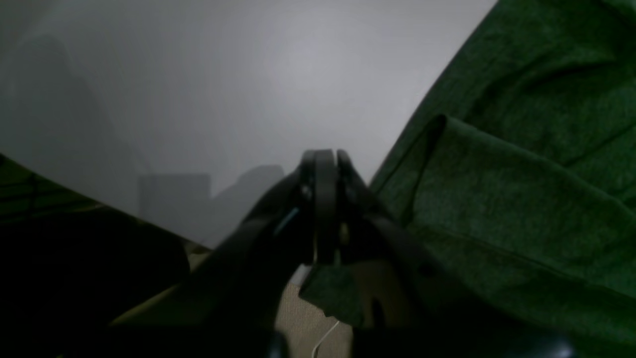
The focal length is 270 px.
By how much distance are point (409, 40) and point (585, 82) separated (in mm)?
111

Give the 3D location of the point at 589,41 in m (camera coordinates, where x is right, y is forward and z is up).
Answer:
(0.164, 0.162, 0.086)

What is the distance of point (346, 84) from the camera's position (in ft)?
0.572

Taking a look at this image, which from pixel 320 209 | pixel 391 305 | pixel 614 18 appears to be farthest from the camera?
pixel 614 18

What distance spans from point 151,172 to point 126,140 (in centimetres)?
2.9

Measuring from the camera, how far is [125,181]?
0.190 meters

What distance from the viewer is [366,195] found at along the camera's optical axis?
9.0 centimetres

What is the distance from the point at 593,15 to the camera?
16.1 centimetres

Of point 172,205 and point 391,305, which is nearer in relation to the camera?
point 391,305

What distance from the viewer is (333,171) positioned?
10.4 centimetres

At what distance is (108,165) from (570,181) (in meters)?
0.304

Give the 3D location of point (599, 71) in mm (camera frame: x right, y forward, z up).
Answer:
(170, 163, 68)

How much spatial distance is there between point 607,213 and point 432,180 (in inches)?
4.27

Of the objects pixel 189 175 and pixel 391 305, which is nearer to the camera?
pixel 391 305

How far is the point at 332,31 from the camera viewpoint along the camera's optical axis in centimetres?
17.3

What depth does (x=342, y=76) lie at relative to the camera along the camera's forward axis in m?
0.174

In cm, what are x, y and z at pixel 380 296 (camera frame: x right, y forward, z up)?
(1.6, 7.6, -3.2)

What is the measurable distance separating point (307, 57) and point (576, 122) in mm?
173

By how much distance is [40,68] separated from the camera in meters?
0.189

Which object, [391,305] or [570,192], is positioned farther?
[570,192]

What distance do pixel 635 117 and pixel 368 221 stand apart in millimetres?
206

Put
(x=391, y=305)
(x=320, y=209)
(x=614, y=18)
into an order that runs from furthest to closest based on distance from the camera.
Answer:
(x=614, y=18) → (x=320, y=209) → (x=391, y=305)

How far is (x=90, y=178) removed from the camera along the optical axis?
0.630 feet
